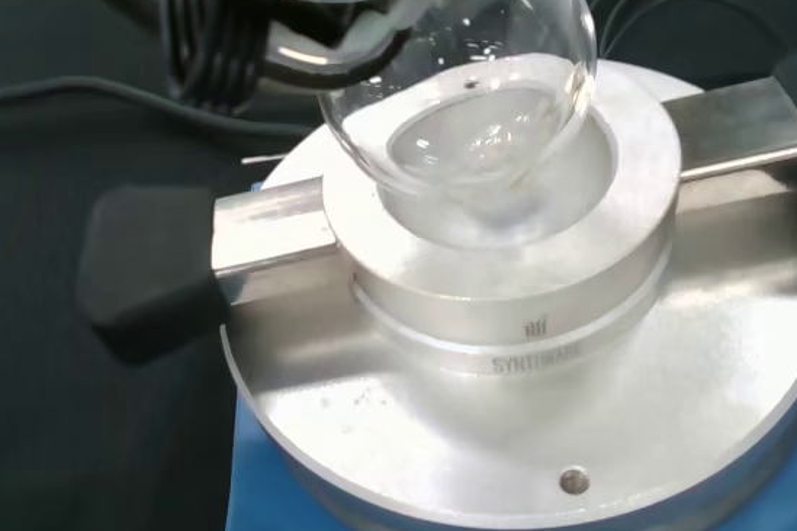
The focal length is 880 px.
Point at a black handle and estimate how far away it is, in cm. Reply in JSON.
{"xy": [148, 290], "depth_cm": 19.1}
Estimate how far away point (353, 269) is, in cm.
19.2
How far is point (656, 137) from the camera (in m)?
0.19
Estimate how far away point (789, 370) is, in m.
0.18
